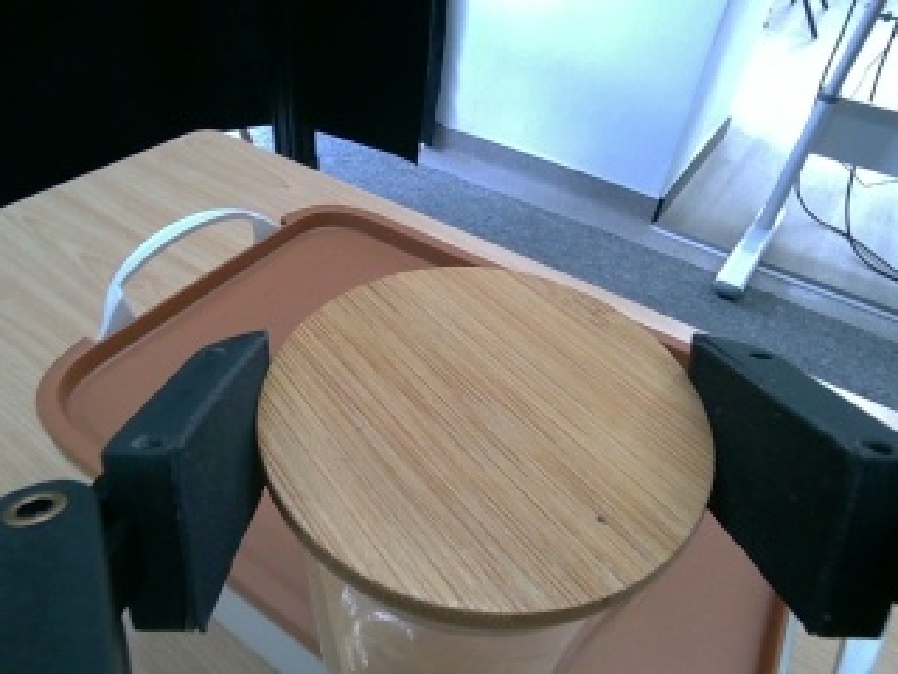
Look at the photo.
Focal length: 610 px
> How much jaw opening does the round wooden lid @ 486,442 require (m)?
Roughly 0.055 metres.
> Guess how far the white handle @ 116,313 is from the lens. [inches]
Roughly 9.4 inches.
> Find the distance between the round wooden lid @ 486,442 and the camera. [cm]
Roughly 7.4 centimetres.
